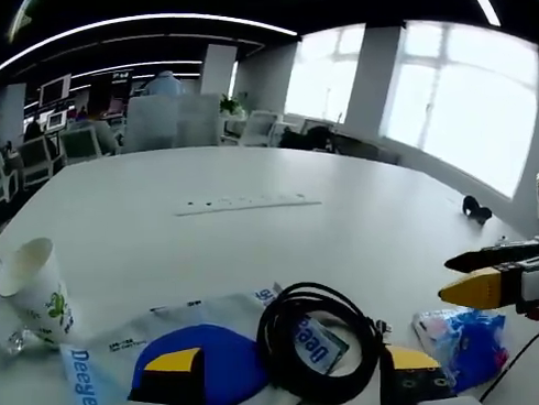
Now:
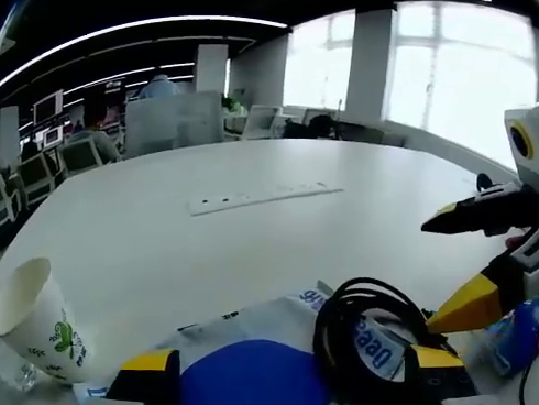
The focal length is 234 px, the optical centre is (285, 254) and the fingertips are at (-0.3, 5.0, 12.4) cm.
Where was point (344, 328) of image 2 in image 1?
[286, 324]
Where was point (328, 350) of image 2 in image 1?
[267, 341]
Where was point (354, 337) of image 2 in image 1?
[296, 333]
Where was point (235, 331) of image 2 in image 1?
[195, 316]
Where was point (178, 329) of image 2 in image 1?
[151, 309]
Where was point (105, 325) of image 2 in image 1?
[92, 300]
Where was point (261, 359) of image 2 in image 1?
[212, 341]
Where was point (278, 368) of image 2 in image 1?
[226, 350]
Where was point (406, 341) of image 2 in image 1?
[343, 343]
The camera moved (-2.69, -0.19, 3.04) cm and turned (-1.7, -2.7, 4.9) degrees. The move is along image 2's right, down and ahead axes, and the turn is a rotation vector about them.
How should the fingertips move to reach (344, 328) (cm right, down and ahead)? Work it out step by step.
In image 1: (286, 324)
Lens distortion: too large to triangulate
Depth by eye ≈ 14.9 cm
Right of the camera ≈ 4.0 cm
Down from the camera ≈ 5.0 cm
From the fingertips = (right, down, depth) - fingertips = (4.0, 5.0, 14.9) - (-0.3, 5.0, 12.4) = (4.3, 0.0, 2.5) cm
Between the fingers? no
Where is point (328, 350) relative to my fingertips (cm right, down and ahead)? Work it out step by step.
In image 1: (267, 341)
Lens distortion: too large to triangulate
Depth by eye ≈ 13.9 cm
Right of the camera ≈ 2.8 cm
Down from the camera ≈ 6.2 cm
From the fingertips = (right, down, depth) - fingertips = (2.8, 6.2, 13.9) - (-0.3, 5.0, 12.4) = (3.1, 1.2, 1.5) cm
Between the fingers? maybe
